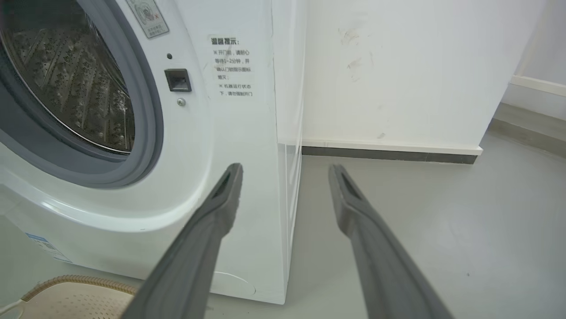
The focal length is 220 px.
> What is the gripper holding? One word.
Nothing
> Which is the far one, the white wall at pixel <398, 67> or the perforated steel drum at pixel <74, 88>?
white wall
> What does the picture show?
A gripper's two grey fingers are in front of a white front-loading washing machine with its drum open to view, on a grey floor by a white wall.
